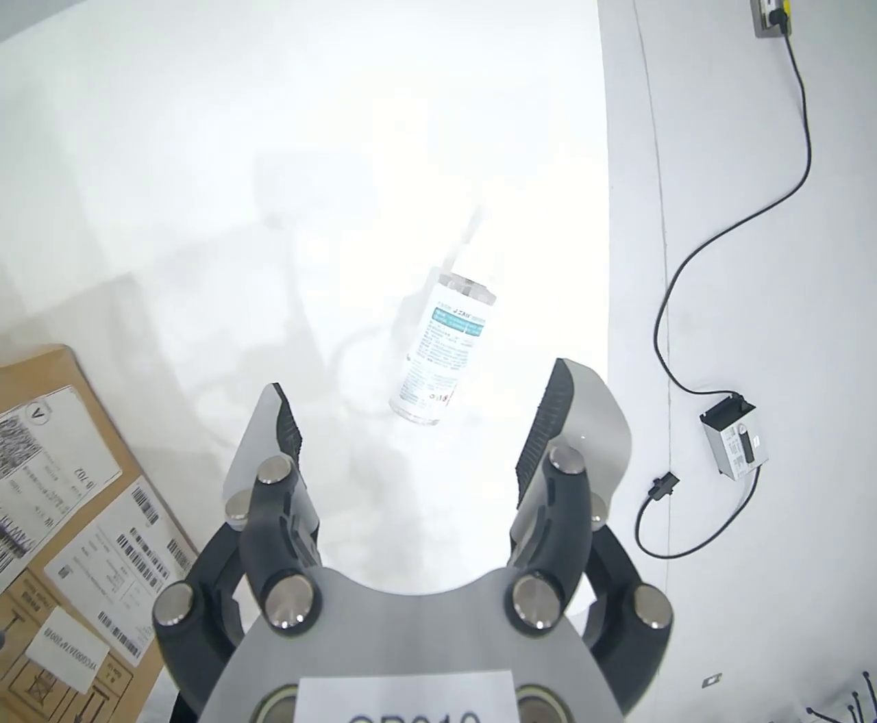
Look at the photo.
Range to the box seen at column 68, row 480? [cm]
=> 19.6 centimetres
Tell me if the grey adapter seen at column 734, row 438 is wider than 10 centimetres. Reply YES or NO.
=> YES
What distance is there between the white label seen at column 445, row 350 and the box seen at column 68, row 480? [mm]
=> 250 millimetres
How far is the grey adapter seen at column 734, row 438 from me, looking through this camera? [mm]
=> 945 millimetres
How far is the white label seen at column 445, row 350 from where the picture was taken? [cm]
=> 20.3 centimetres
